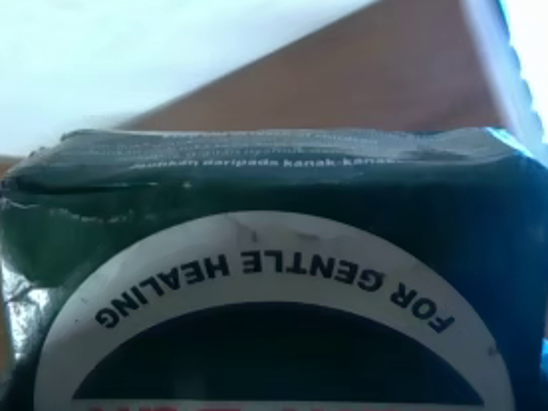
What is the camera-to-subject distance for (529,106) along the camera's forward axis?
0.174m

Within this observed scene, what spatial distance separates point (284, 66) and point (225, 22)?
5.3cm

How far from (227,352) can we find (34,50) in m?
0.404

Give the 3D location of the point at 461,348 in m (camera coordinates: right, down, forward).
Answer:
(0.020, 0.015, 0.070)

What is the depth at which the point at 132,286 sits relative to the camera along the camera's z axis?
6.9 cm

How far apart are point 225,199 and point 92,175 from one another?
0.049 feet

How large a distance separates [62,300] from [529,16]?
0.144 metres

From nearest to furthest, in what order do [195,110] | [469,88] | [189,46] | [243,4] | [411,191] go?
1. [411,191]
2. [469,88]
3. [243,4]
4. [189,46]
5. [195,110]

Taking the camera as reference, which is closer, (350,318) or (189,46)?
(350,318)

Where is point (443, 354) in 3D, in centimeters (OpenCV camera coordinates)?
(1.8, 1.5, 7.0)

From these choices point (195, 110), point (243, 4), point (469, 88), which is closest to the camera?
point (469, 88)

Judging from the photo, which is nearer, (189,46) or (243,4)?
(243,4)

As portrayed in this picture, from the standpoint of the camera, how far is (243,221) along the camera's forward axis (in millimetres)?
67

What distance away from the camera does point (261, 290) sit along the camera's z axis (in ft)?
0.224

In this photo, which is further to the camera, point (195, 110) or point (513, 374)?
point (195, 110)

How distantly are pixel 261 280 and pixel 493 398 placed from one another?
0.028 metres

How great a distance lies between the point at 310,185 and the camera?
66mm

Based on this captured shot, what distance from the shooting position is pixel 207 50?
0.416 m

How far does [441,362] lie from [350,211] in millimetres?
19

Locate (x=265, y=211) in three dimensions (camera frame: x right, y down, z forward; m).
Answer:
(-0.001, 0.000, 0.066)

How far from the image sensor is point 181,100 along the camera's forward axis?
51.8cm

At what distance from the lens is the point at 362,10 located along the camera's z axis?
1.119 ft

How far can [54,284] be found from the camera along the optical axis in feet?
0.230
